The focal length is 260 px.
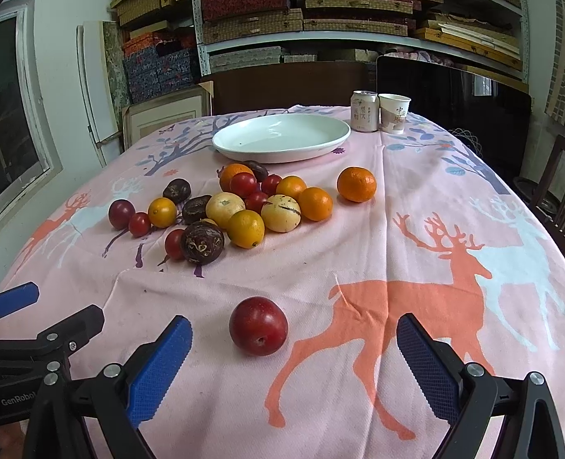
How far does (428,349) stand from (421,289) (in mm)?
126

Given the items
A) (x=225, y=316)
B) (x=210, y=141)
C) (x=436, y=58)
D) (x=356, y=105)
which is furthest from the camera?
(x=436, y=58)

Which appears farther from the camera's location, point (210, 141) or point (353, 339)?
point (210, 141)

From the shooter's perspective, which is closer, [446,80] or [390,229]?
[390,229]

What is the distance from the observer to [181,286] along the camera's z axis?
207mm

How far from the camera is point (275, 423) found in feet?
0.383

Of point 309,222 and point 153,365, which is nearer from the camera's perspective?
point 153,365

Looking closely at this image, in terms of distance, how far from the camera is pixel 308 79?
3.686 feet

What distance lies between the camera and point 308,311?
7.17 inches

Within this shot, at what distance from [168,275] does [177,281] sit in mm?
17

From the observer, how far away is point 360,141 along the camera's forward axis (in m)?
0.459

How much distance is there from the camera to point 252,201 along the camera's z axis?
27.4 cm

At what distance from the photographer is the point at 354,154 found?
410 millimetres

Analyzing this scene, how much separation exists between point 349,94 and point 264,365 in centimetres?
129.3

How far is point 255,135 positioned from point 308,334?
0.445 metres

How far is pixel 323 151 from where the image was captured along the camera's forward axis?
0.371m

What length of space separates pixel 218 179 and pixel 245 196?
11.1 cm

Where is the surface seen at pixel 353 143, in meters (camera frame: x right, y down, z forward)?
(0.133, -0.166, 0.455)

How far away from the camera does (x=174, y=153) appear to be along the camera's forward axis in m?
0.516

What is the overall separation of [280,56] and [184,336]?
1415 mm

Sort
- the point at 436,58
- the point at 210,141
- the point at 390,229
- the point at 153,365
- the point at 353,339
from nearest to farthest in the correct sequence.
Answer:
the point at 153,365 < the point at 353,339 < the point at 390,229 < the point at 210,141 < the point at 436,58

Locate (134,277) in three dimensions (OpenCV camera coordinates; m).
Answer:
(-0.147, 0.045, 0.218)

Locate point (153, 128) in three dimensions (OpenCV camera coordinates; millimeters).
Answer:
(-772, -610, 1295)
